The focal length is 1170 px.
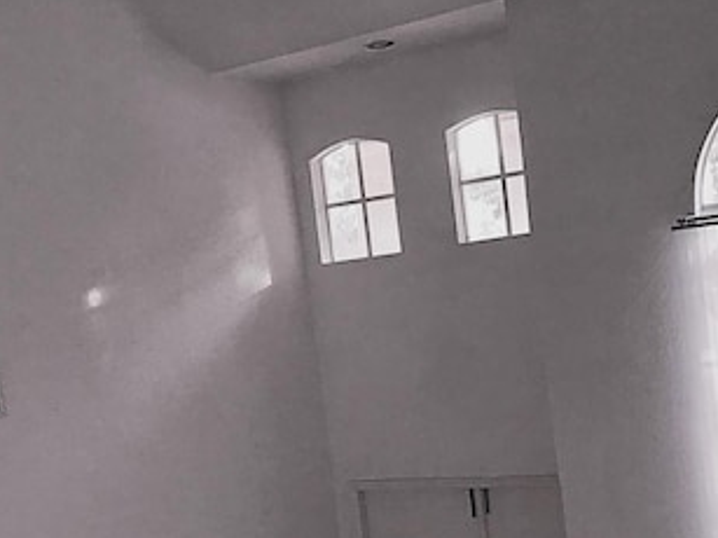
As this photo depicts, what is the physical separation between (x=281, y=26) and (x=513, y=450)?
2.47 meters

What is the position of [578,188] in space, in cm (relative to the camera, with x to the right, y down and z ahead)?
(97, -35, 522)

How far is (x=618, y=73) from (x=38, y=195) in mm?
2535

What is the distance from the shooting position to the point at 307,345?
6640mm

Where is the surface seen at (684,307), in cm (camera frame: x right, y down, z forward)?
(139, 17, 499)

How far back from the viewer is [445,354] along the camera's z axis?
6.30 meters

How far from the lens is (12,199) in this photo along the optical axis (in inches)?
191

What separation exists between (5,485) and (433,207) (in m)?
2.79

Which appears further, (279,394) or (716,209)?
(279,394)

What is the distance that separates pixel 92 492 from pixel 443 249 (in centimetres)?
233

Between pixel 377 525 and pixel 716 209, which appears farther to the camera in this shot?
pixel 377 525

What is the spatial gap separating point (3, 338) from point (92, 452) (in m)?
0.68

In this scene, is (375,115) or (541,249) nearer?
(541,249)

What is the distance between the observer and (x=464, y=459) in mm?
6286

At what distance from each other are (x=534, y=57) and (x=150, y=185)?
188 cm

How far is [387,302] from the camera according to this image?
646cm

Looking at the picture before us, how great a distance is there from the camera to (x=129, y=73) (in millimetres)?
5558

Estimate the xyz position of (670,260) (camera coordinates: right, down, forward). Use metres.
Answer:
(1.33, -0.03, 5.03)

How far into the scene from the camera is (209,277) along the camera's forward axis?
592 centimetres

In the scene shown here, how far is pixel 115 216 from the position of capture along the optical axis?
17.6ft

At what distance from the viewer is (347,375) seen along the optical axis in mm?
6609
